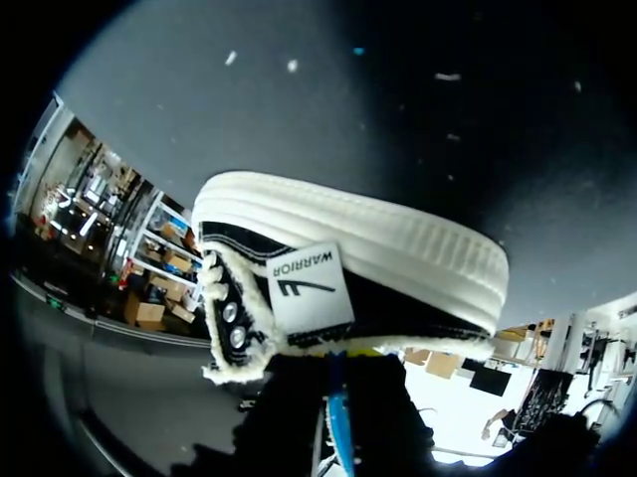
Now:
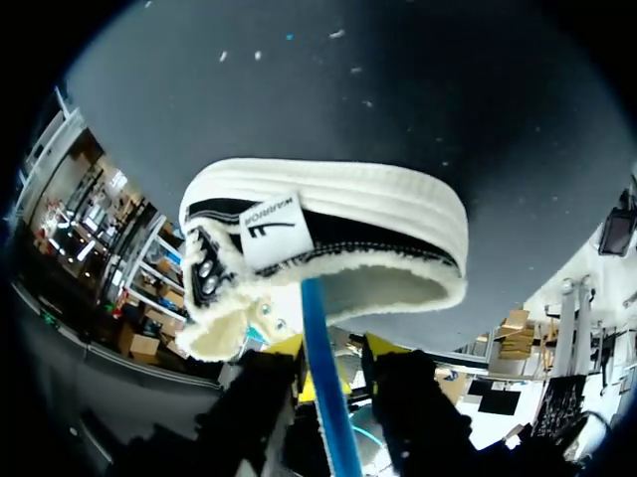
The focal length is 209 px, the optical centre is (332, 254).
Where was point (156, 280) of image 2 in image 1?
[160, 246]
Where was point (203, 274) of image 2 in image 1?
[228, 319]
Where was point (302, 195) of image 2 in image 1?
[342, 249]
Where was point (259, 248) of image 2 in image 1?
[291, 310]
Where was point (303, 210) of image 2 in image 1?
[343, 270]
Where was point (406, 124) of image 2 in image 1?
[483, 194]
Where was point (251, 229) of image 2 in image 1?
[281, 283]
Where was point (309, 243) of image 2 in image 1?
[349, 315]
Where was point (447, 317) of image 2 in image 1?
hidden
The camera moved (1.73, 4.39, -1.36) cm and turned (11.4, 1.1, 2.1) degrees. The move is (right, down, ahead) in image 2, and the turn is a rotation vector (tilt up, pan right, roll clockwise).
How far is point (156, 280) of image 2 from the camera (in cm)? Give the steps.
Same point in image 1: (160, 246)
Lens distortion: too large to triangulate
Depth by eye ~ 193.4 cm
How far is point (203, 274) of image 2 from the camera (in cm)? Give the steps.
Same point in image 1: (228, 319)
Lens distortion: too large to triangulate
Depth by eye ~ 10.7 cm
